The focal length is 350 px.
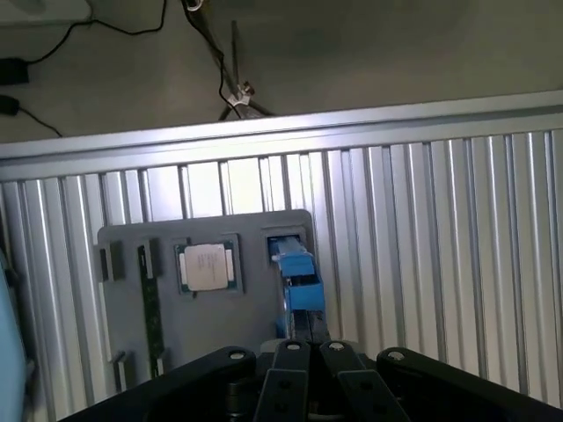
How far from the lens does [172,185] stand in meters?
0.335

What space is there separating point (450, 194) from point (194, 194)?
0.822ft

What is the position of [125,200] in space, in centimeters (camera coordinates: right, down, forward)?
(-15.2, -1.4, 33.7)

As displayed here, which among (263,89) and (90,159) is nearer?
(90,159)

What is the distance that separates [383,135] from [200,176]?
0.595ft

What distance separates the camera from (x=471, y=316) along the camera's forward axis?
0.340m

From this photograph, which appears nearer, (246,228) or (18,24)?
(246,228)

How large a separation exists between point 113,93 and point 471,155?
1155 millimetres

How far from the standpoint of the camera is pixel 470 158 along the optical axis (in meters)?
0.337

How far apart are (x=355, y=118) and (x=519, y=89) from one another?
1.129 m

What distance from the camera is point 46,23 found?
112.9 cm

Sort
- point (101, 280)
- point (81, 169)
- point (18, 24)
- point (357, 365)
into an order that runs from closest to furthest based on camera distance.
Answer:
point (357, 365) < point (101, 280) < point (81, 169) < point (18, 24)

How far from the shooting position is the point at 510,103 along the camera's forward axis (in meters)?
0.333

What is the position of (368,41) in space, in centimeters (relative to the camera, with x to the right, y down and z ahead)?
(28.7, -57.1, 113.2)

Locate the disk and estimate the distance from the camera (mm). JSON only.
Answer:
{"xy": [298, 278], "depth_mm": 181}

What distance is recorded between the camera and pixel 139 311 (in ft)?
1.088

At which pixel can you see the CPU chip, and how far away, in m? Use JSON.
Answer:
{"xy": [207, 265], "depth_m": 0.316}

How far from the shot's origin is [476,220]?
0.338 m

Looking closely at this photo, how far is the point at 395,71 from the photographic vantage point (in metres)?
1.134
